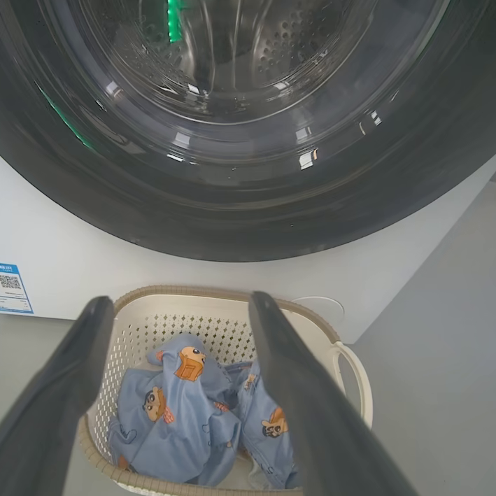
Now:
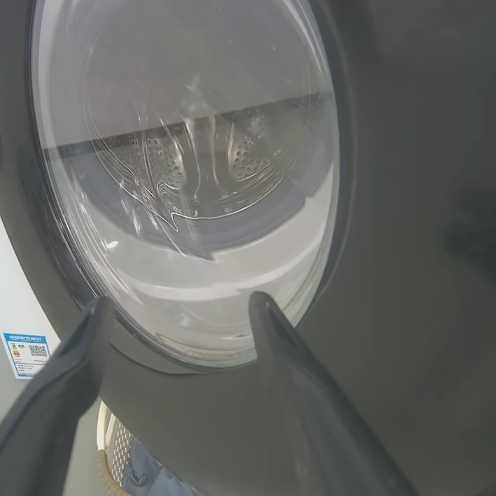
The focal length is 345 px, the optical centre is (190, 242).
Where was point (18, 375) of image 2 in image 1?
out of view
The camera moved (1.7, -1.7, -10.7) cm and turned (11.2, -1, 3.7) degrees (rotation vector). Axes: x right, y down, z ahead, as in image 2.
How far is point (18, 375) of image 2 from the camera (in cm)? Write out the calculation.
In image 1: out of view, so can't triangulate
Depth by eye ≈ 57.2 cm
